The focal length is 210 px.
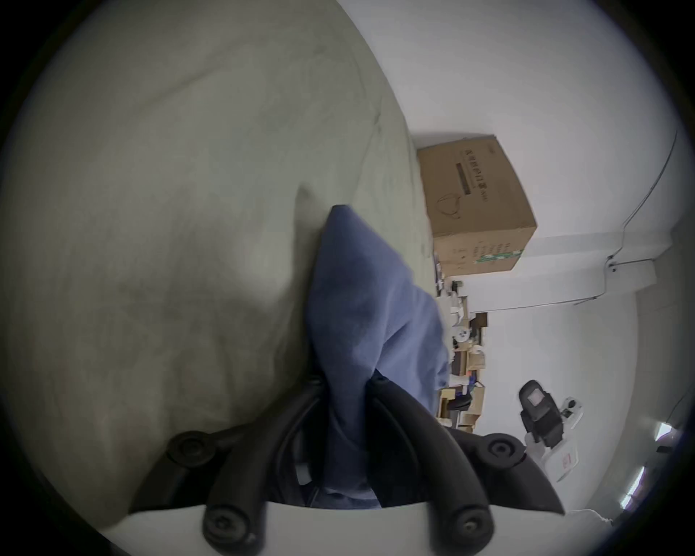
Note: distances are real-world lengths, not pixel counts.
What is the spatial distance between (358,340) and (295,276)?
0.045 meters

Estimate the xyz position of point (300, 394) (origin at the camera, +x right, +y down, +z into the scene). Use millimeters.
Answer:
(-20, 48, 76)

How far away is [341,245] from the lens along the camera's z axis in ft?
0.349

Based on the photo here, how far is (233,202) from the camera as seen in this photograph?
71 mm

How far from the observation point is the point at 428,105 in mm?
721

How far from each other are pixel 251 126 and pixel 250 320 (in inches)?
3.57

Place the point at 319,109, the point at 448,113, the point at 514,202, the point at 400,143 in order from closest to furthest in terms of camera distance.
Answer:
the point at 319,109, the point at 400,143, the point at 514,202, the point at 448,113

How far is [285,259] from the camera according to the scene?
9.7 cm

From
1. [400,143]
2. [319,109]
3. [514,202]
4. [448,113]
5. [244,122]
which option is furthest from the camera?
[448,113]

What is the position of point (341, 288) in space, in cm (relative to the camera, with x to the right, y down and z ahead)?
(-0.3, 0.5, 9.9)

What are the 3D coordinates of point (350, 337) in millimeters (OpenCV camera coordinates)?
(1, 26, 89)

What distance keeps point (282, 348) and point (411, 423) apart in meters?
0.065

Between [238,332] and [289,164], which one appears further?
[289,164]

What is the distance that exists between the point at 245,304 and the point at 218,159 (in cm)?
6.0

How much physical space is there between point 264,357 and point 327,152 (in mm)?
140

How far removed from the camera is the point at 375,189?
0.738 feet

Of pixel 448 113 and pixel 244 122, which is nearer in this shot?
pixel 244 122

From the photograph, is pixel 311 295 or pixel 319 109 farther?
pixel 319 109

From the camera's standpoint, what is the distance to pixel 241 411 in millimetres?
66

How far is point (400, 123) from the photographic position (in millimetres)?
541

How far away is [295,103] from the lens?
0.101 meters

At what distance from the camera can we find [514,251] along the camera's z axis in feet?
2.628

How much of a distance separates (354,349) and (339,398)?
2.3 cm
